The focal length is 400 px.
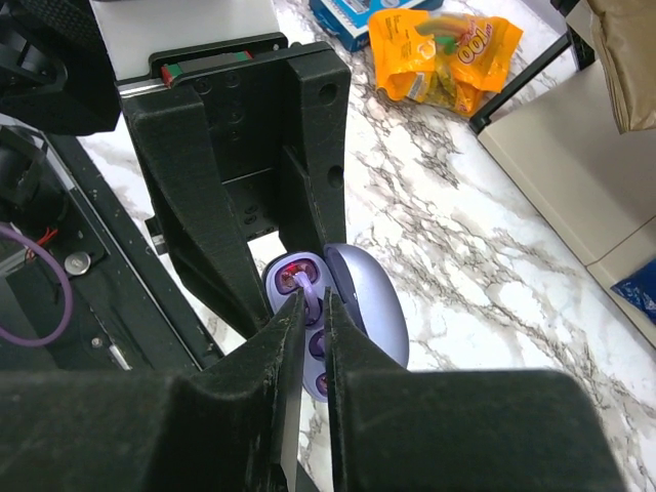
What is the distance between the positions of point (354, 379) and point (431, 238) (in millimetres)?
516

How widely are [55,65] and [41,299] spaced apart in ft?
1.27

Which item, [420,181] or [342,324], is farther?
[420,181]

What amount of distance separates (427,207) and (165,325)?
0.37m

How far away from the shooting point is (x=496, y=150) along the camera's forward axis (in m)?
0.56

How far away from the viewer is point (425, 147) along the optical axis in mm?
574

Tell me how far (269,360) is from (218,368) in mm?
10

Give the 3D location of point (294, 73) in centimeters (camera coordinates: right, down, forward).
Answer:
(-1.2, -5.8, 13.4)

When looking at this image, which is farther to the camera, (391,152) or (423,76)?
(391,152)

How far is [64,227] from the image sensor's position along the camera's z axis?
19.66 inches

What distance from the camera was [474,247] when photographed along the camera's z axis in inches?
21.00

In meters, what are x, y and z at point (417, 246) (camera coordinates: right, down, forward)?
(0.114, -0.002, 0.529)

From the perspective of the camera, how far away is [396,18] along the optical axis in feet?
1.83

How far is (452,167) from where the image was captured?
1.861ft

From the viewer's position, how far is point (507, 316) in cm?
50.9

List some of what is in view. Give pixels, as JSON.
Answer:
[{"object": "earbud", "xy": [310, 296]}]

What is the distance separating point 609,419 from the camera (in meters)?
0.48

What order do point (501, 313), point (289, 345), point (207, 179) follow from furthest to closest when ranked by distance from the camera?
point (501, 313) > point (207, 179) > point (289, 345)
